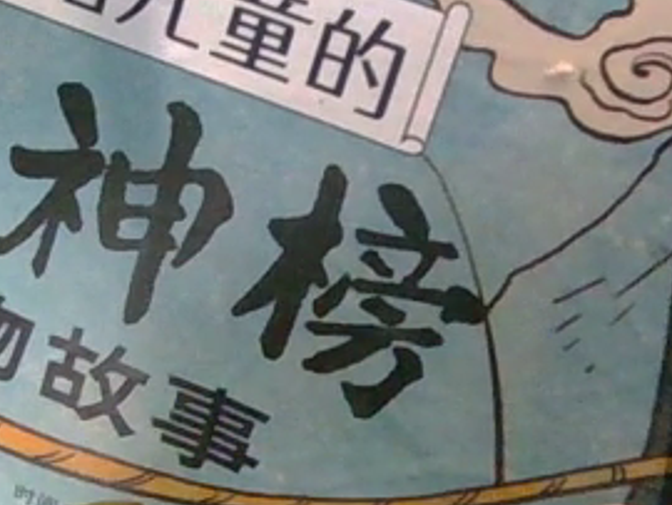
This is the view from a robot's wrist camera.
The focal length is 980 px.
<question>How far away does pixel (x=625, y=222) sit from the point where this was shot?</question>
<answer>9.0 cm</answer>
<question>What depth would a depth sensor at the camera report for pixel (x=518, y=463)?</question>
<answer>9.7 cm</answer>
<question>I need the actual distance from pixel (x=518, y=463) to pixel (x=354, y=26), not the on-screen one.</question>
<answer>4.6 cm</answer>
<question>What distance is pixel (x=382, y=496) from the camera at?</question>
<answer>10.2 cm</answer>
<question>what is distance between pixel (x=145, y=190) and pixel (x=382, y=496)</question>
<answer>4.0 cm</answer>
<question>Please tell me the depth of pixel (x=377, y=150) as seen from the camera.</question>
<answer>9.4 cm</answer>
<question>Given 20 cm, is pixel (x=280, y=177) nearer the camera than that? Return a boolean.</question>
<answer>True</answer>
